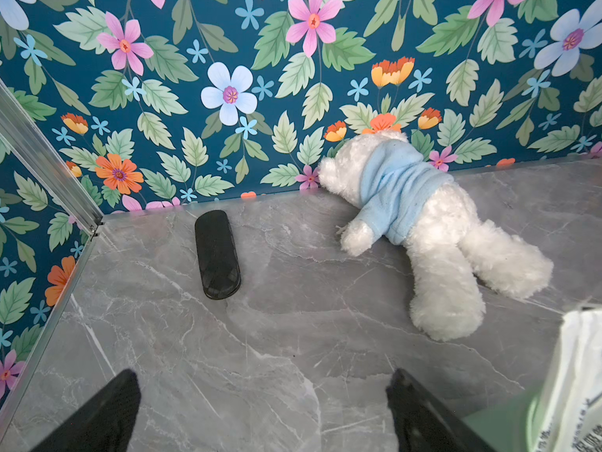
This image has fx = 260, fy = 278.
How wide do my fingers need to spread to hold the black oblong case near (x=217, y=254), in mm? 61
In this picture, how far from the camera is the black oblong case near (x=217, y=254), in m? 0.40
